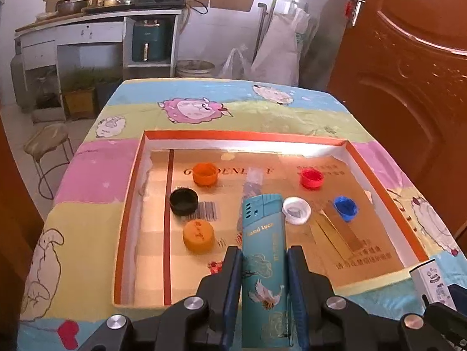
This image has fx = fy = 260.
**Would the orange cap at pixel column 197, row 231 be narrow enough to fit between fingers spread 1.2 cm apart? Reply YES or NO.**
NO

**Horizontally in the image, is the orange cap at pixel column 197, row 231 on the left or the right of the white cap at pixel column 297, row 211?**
left

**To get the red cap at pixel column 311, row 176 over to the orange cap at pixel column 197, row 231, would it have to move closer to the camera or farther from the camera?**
closer

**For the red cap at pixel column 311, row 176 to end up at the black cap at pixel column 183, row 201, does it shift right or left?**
left

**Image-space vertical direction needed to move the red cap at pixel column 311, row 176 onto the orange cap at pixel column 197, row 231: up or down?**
down

